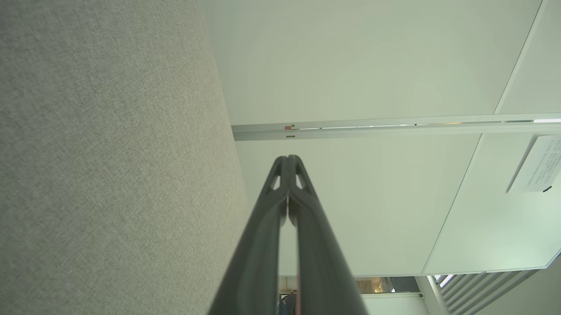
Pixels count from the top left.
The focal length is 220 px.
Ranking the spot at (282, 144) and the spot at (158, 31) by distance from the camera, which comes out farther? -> the spot at (282, 144)
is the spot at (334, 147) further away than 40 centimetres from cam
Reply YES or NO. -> YES
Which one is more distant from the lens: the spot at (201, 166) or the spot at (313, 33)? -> the spot at (313, 33)
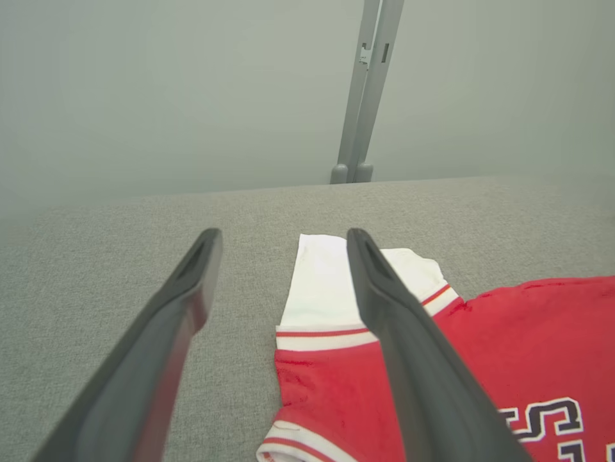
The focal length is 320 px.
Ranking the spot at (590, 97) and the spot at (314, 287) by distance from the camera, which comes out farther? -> the spot at (590, 97)
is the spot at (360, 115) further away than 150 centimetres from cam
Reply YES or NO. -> NO
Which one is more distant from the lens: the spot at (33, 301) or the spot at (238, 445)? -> the spot at (33, 301)
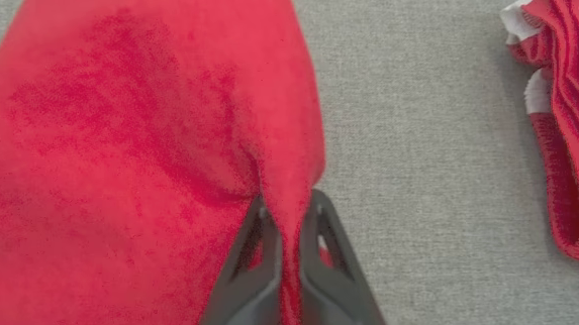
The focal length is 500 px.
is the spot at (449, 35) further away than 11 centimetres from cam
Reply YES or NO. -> YES
